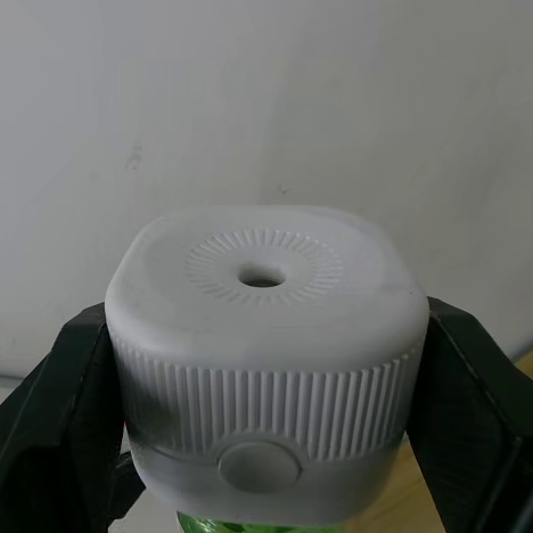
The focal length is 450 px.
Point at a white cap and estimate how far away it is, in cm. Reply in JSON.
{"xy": [267, 325], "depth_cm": 6.8}
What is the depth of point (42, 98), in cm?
16.1
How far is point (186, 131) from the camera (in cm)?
17.4
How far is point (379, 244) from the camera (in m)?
0.090
